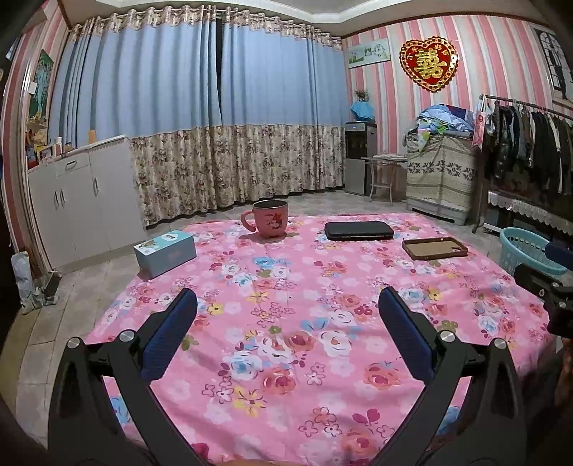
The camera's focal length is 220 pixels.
Operator: How far is the point at (390,303) located from the point at (324,74)?
1) 0.35 m
2) 3.39 m
3) 1.59 m
4) 0.74 m
Robot: 2) 3.39 m
Operator: please estimate depth for the point at (366,50)
1) 2.33 m
2) 4.38 m
Robot: 1) 2.33 m
Operator: Give me the direct distance from the point at (280,136) to the point at (189,281).
1) 1.47 m
2) 2.58 m
3) 0.84 m
Robot: 2) 2.58 m
Operator: From the camera, how far is the point at (396,106)?
1) 1.33 m
2) 4.15 m
3) 7.34 m
4) 2.35 m
Robot: 4) 2.35 m
Operator: What's the camera depth reading for the point at (280,136)?
1) 1.51 m
2) 2.60 m
Robot: 2) 2.60 m
Operator: Depth of the point at (390,303) from the viewer?
1) 0.21 m
2) 0.14 m
3) 0.09 m
Robot: 3) 0.09 m
